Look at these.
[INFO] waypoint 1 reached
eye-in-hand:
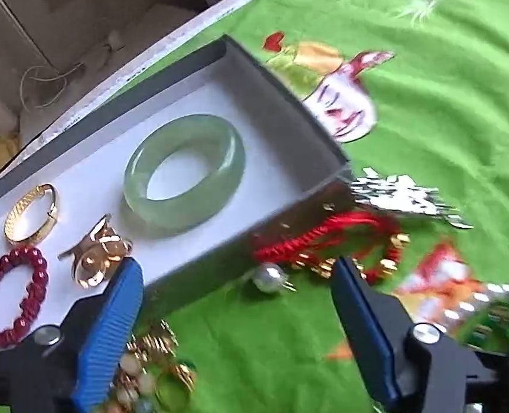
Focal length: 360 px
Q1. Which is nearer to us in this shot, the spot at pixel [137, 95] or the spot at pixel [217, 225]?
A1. spot at pixel [217, 225]

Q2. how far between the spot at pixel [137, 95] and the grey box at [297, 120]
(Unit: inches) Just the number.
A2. 5.5

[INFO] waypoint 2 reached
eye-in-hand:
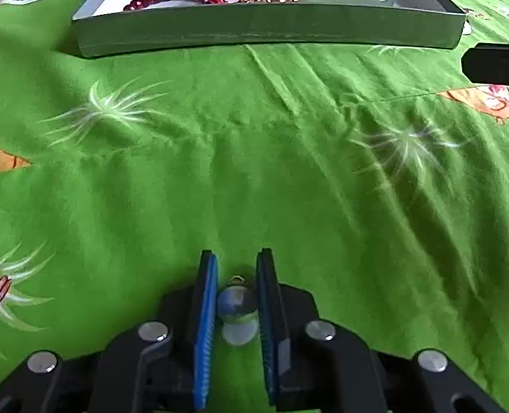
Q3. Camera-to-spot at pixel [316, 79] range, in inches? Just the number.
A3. 8.1

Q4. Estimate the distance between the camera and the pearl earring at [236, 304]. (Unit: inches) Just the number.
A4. 4.7

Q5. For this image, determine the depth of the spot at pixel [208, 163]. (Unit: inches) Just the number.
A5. 6.5

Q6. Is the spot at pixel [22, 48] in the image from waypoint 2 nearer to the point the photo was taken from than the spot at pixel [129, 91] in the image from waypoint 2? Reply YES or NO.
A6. NO

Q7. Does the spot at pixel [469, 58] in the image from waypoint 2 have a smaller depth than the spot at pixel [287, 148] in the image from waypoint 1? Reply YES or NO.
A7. YES

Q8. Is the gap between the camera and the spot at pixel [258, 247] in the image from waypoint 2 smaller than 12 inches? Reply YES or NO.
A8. YES

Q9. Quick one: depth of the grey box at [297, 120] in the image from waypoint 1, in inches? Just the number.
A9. 7.7

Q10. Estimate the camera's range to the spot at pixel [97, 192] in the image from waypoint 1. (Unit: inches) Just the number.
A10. 9.7

